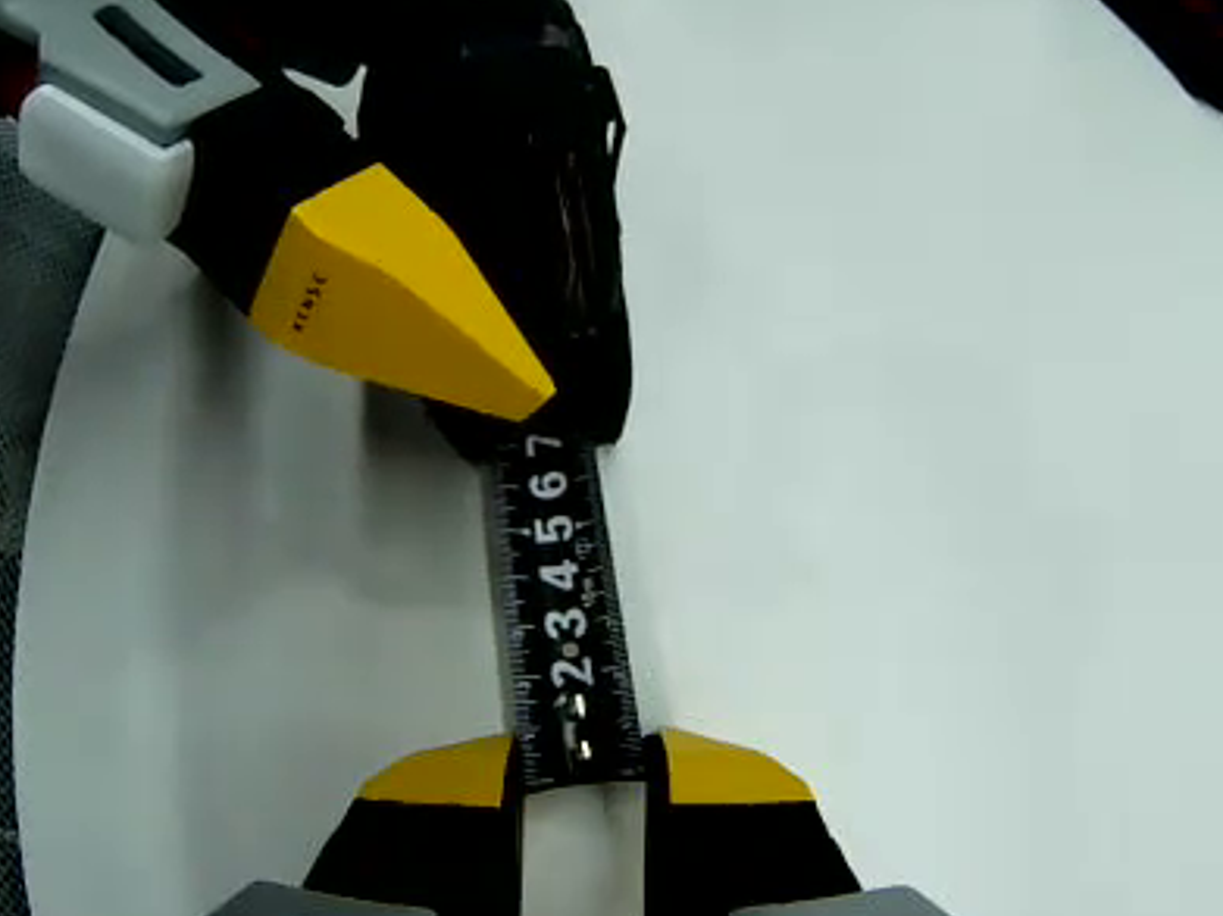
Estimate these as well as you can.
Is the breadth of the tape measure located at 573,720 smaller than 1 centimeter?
nope

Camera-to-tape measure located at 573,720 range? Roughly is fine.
approximately 11 centimeters

